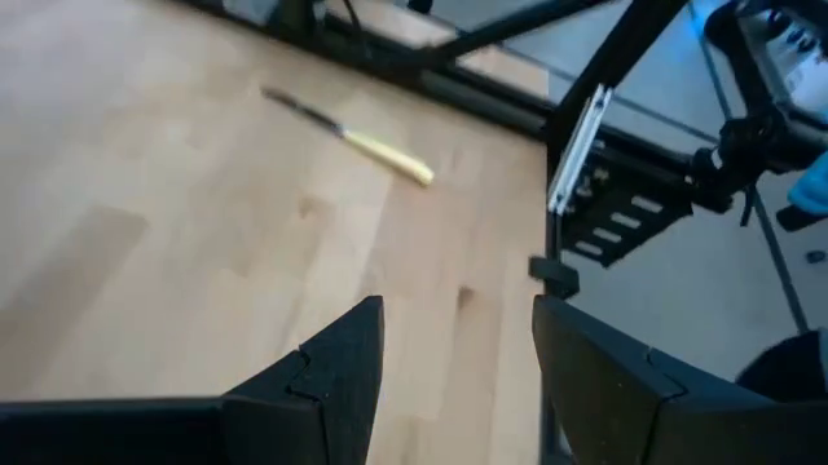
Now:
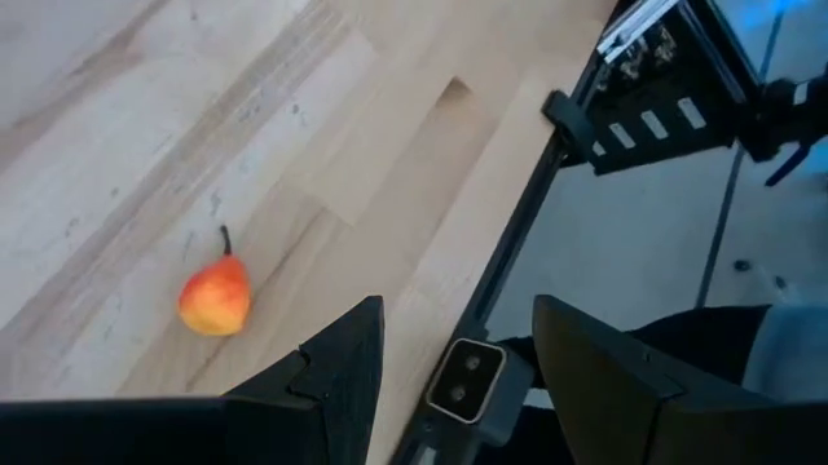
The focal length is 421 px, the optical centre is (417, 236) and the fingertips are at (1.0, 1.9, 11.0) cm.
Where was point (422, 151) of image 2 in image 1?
[462, 348]
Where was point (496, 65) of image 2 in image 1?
[483, 262]
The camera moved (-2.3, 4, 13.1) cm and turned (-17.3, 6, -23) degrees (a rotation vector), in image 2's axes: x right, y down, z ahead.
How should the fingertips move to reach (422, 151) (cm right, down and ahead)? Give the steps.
Match in image 1: (462, 348)
Lens distortion: small
Corrected for the turn = (462, 348) rotated by (17.3, -6, 23) degrees = (397, 221)
Parallax in y = 221 - 151 = 70 px
Pixels from centre = 221 - 236 = -15 px
Depth = (focal length * move down - pixels from centre * move ahead) / parallax = (421 * 4 - (-15) * 13.1) / 70 = (1684 - (-196.5)) / 70 = 1880.5 / 70 = 26.9 cm
Right of the camera = (x - centre x) * depth / focal length = (422 - 417) * 26.9 / 421 = 0.3 cm
Down from the camera = (y - centre y) * depth / focal length = (151 - 236) * 26.9 / 421 = -5.4 cm
Offset = (right, down, depth) - fingertips = (0.3, -5.4, 26.9) - (1.0, 1.9, 11.0) = (-0.7, -7.3, 15.9) cm
Between the fingers? no
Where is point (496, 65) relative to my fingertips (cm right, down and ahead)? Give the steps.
Match in image 1: (483, 262)
Lens distortion: small
Corrected for the turn = (483, 262) rotated by (17.3, -6, 23) degrees = (450, 152)
Parallax in y = 152 - 65 = 87 px
Pixels from centre = 152 - 236 = -84 px
Depth = (focal length * move down - pixels from centre * move ahead) / parallax = (421 * 4 - (-84) * 13.1) / 87 = (1684 - (-1100.4)) / 87 = 2784.4 / 87 = 32.0 cm
Right of the camera ≈ 6.1 cm
Down from the camera ≈ -13.2 cm
Offset = (right, down, depth) - fingertips = (6.1, -13.2, 32.0) - (1.0, 1.9, 11.0) = (5.1, -15.1, 21.0) cm
Between the fingers? no
